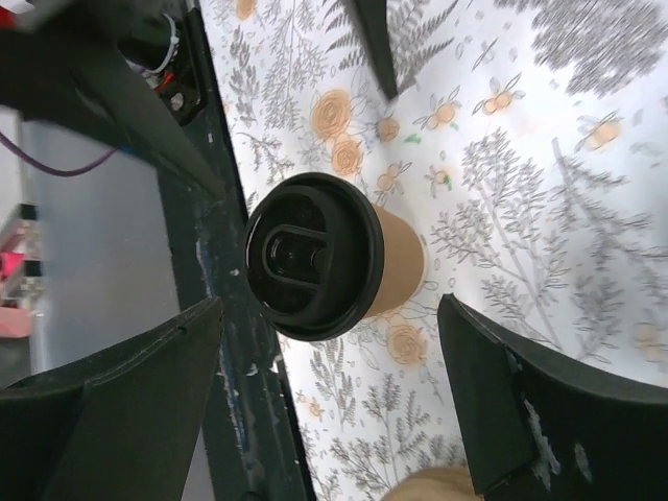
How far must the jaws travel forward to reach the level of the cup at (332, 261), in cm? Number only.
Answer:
3.6
